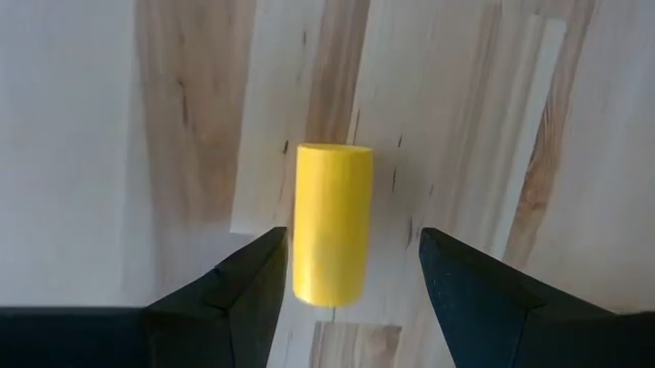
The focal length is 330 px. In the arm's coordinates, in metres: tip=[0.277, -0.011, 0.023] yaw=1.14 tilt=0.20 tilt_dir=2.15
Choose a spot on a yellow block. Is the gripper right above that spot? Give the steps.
Yellow block: at (332, 222)
Going straight down, the gripper lands at: (352, 231)
Offset right in the image ≈ -0.007 m
Offset up in the image ≈ 0.004 m
Image right, in the arm's axes = (cos(yaw), sin(yaw)) = (cos(1.14), sin(1.14)) = (0.418, 0.909)
Image up, in the arm's axes = (-sin(yaw), cos(yaw)) = (-0.909, 0.418)
Move = offset right × image right + offset up × image up = -0.007 × (0.418, 0.909) + 0.004 × (-0.909, 0.418) = (-0.007, -0.005) m
Target = tip + move = (0.277, -0.011) + (-0.007, -0.005) = (0.270, -0.016) m
Length of the move = √((-0.007)² + (-0.005)²) = 0.009 m
Lined up (within 0.02 m)? 0.009 < 0.02, so yes
